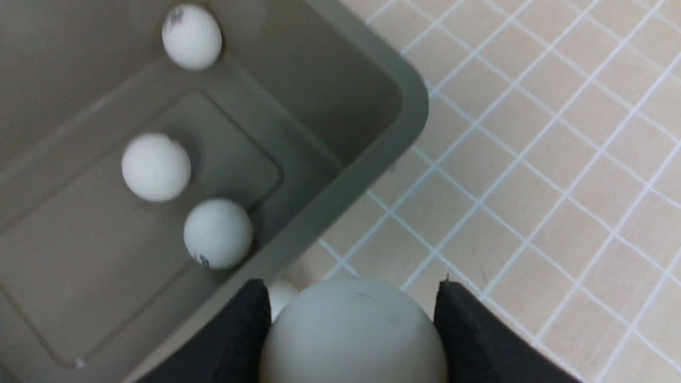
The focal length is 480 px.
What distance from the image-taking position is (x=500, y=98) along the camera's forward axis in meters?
0.37

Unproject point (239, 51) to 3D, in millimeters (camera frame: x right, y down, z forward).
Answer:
(-76, -107, 352)

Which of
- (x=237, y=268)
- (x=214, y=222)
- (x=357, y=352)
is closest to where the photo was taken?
(x=357, y=352)

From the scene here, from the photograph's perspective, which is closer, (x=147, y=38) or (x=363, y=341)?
(x=363, y=341)

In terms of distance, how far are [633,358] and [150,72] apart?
0.38 m

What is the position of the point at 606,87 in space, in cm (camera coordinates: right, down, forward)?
(20.4, -8.6, 37.5)

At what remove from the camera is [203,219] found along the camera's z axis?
0.903 ft

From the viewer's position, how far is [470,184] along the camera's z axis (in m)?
0.34

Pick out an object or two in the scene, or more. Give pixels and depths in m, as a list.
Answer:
- olive box (415, 96): 0.252 m
- white table tennis ball (354, 335): 0.093 m

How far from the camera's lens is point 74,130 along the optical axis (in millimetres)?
333

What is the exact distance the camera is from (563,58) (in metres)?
0.38

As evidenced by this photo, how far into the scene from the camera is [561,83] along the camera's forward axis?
1.229ft

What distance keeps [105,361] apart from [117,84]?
18.9cm

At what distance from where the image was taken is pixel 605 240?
0.33m

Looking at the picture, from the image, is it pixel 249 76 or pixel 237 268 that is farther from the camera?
pixel 249 76

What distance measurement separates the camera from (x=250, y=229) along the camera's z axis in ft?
0.95

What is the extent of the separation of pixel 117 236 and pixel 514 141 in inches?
11.03

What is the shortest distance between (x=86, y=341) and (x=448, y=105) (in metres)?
0.29
